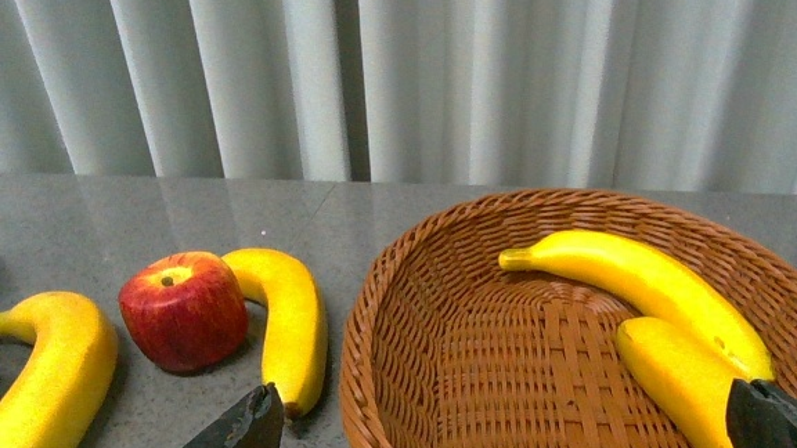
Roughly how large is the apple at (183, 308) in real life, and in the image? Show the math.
Actual size ≈ 7.2 cm
Endpoints: (160, 261), (212, 364)
Size in the image = √((212 - 160)² + (364 - 261)²) = 115 px
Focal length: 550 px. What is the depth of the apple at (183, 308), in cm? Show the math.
Distance from the camera = focal length · actual size / size in the image = 550 · 7.2 / 115 = 34.4 cm
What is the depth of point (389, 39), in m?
0.56
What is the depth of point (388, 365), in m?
0.28
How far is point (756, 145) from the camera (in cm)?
62.2
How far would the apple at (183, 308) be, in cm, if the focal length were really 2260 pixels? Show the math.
Distance from the camera = focal length · actual size / size in the image = 2260 · 7.2 / 115 = 141.5 cm
